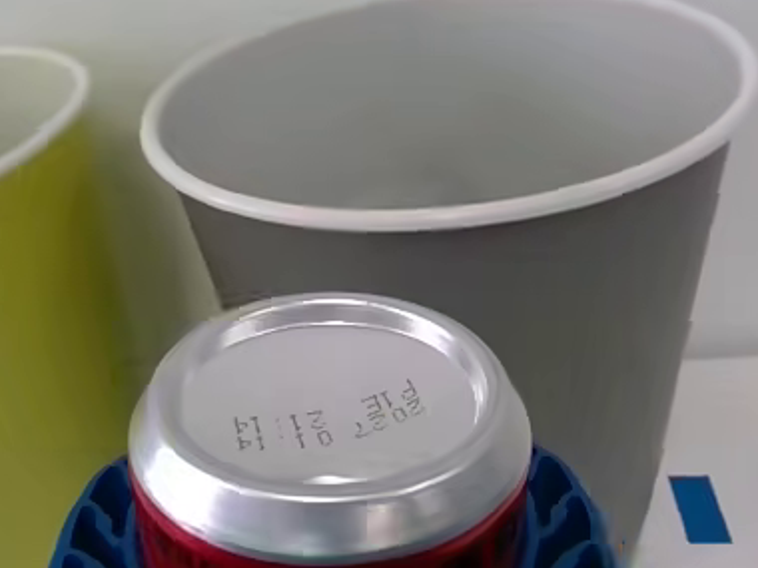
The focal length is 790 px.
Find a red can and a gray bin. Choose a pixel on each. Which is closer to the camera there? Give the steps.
Red can: at (330, 523), depth: about 9.2 cm
Gray bin: at (505, 138), depth: about 36.7 cm
Compare the depths: 9.2 < 36.7
Closer: red can
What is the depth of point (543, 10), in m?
0.336
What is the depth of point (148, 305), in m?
0.456
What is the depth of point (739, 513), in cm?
35.8
